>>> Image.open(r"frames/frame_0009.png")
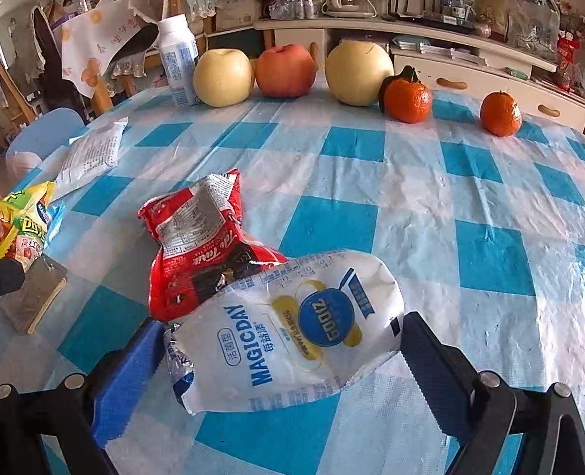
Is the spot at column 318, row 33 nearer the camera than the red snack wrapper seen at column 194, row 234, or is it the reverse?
the red snack wrapper seen at column 194, row 234
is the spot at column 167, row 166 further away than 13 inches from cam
no
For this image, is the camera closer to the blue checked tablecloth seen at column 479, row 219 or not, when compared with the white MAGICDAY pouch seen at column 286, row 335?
no
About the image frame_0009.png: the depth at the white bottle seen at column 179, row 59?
12.4 inches
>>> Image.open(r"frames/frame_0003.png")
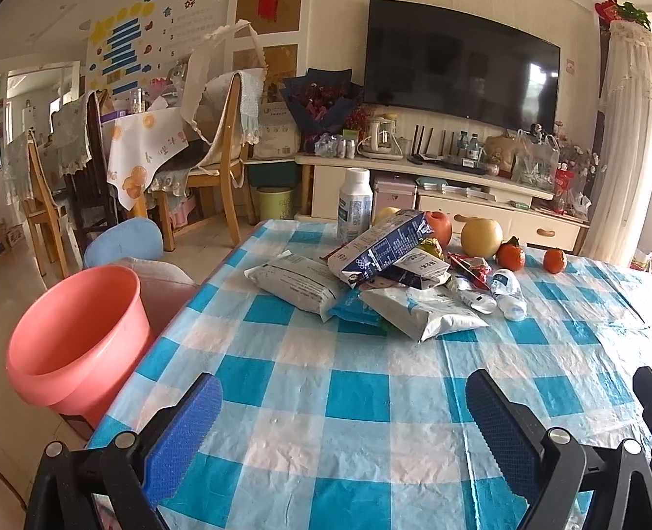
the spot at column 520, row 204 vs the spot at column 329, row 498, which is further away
the spot at column 520, row 204
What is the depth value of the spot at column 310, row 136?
59.1 inches
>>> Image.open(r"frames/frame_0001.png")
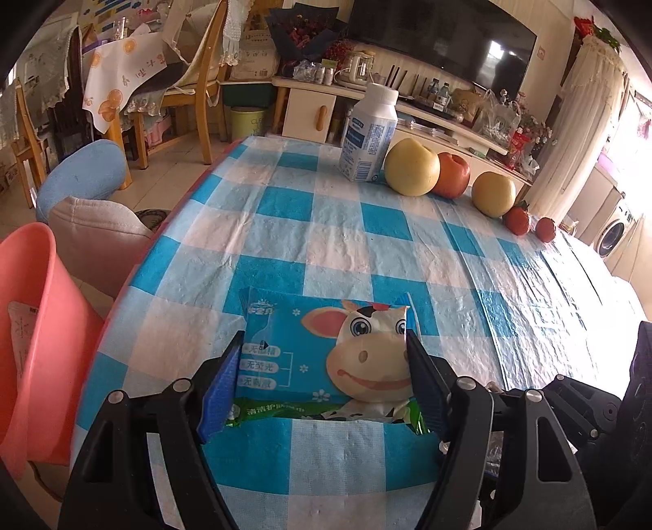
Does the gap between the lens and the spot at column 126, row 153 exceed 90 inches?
no
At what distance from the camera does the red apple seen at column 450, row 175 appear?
12.5 inches
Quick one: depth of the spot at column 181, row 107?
48.7 inches
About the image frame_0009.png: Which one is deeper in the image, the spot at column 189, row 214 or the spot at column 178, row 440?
the spot at column 189, row 214
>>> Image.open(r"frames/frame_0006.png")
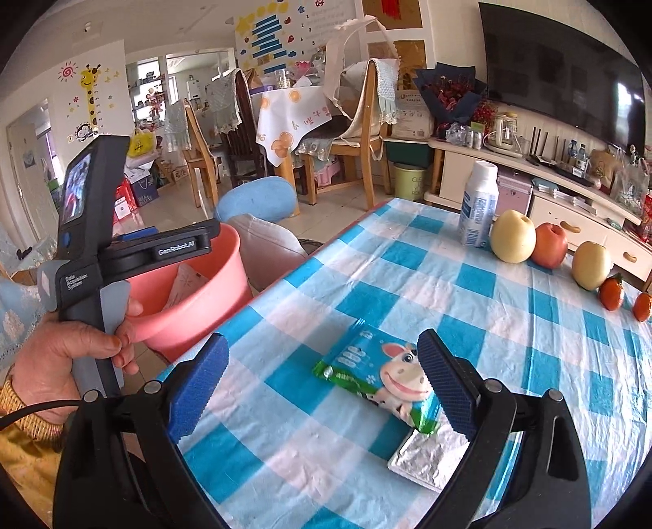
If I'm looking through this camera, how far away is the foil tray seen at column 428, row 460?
5.0 inches
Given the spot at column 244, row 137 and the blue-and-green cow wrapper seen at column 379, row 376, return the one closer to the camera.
the blue-and-green cow wrapper seen at column 379, row 376
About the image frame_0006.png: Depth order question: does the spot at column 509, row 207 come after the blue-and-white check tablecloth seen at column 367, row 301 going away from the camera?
yes
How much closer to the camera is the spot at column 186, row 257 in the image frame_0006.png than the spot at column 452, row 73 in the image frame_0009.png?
33.5 inches
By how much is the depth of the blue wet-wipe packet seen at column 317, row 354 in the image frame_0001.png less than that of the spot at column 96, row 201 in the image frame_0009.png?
5.4 inches
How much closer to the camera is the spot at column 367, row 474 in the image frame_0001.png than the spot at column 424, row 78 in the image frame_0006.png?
36.8 inches
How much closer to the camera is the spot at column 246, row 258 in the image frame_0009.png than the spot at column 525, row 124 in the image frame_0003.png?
49.5 inches
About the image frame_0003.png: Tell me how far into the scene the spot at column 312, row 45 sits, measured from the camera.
55.9 inches
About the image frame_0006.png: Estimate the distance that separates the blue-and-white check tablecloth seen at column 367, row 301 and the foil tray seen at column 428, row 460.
7.3 inches
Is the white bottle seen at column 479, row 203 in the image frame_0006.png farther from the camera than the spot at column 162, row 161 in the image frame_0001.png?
no
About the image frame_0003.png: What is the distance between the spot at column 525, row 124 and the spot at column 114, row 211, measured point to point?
92.0 inches
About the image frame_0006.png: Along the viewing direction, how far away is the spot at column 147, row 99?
99.3 inches
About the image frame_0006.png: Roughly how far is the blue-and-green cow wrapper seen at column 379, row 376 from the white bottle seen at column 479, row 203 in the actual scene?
11.3 inches
